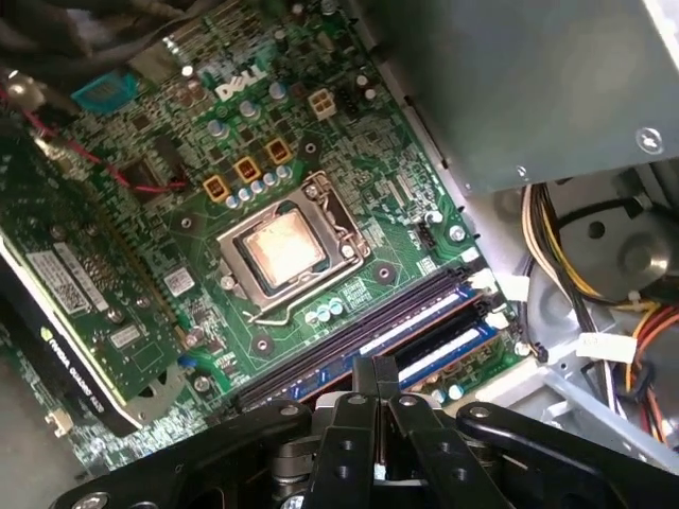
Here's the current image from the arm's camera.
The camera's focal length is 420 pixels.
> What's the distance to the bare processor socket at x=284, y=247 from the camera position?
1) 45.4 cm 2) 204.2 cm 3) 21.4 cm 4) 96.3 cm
3)
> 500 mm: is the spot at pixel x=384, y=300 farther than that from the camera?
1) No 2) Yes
1)
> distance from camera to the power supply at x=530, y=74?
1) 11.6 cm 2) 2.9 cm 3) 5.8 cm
1)
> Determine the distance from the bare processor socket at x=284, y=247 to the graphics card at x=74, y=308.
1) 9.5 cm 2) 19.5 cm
1)
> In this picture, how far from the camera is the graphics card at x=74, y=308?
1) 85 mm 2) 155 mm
2)
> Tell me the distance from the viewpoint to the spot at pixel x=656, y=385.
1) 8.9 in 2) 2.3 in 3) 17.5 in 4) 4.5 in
1)
